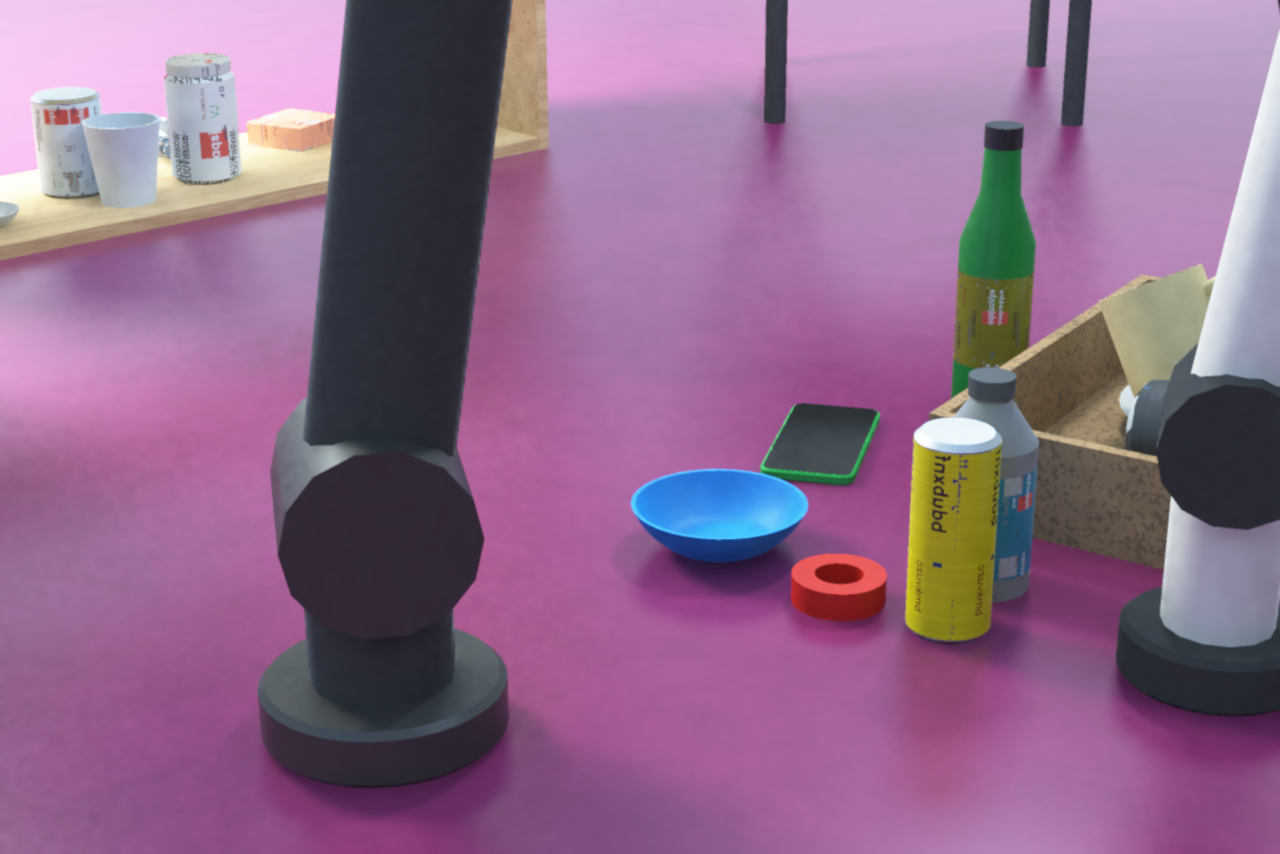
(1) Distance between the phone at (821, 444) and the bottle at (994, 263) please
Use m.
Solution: In the real scene, the phone at (821, 444) and the bottle at (994, 263) are separated by 0.2 m, point to point.
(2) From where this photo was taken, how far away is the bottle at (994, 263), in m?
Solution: The bottle at (994, 263) has a depth from the camera of 1.6 m.
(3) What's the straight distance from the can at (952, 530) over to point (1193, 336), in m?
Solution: The Euclidean distance from the can at (952, 530) to point (1193, 336) measures 0.4 m.
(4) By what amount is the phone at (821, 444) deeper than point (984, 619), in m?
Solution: The extra depth of the phone at (821, 444) over point (984, 619) is 0.3 m.
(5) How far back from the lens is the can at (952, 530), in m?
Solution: Measured from the camera, the can at (952, 530) is 1.2 m away.
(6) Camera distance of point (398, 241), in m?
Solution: Point (398, 241) sits 1.0 m from the camera.
